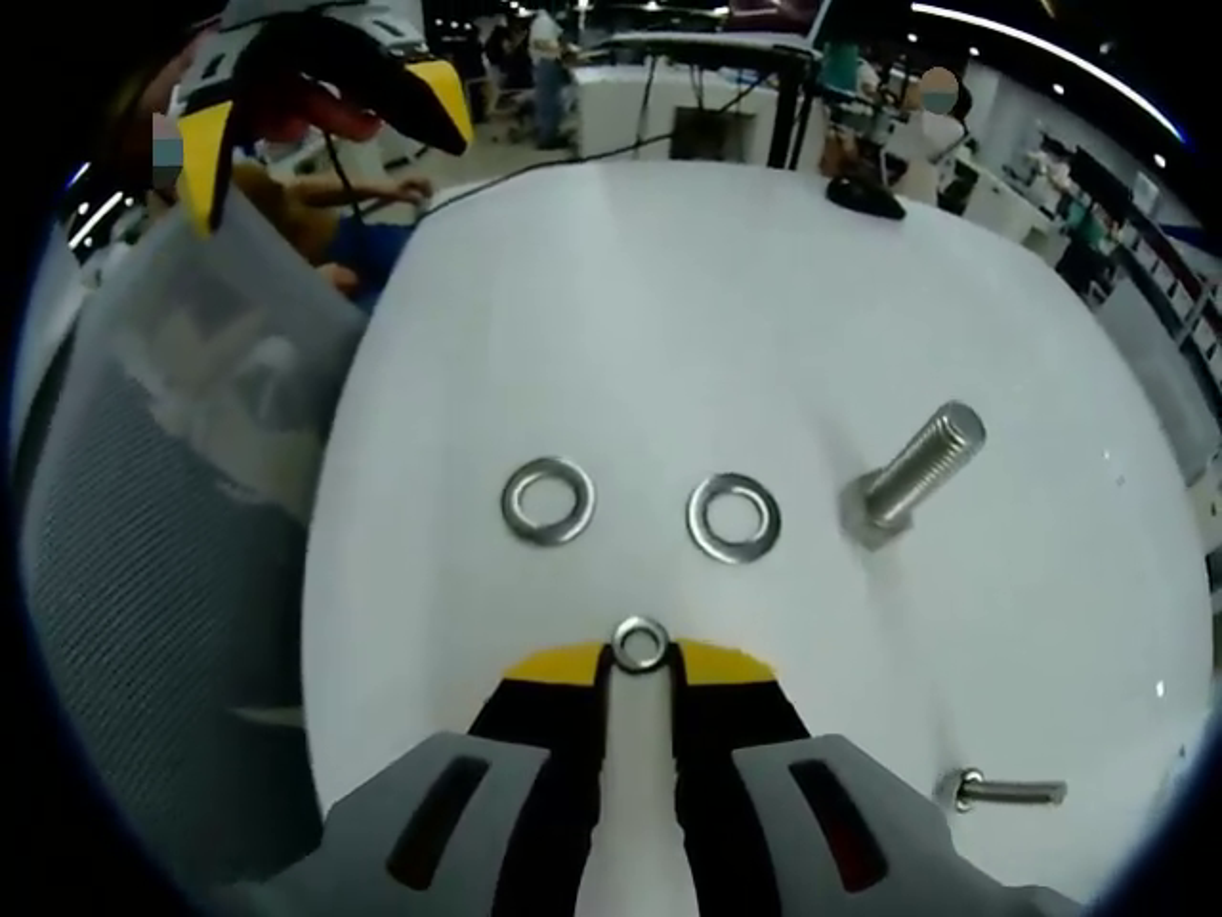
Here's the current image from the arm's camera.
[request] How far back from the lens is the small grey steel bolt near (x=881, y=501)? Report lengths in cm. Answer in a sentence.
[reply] From the lens, the small grey steel bolt near (x=881, y=501) is about 13cm away.
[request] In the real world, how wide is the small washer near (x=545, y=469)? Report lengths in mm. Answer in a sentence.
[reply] A gripper closing on the small washer near (x=545, y=469) needs an opening of about 36mm.
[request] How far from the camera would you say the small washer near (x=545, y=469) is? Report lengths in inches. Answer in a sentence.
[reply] The small washer near (x=545, y=469) has a depth from the camera of 6in.
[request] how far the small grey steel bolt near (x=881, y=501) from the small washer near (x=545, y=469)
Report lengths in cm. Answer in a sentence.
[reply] The estimated distance from the small washer near (x=545, y=469) to the small grey steel bolt near (x=881, y=501) is 13cm.
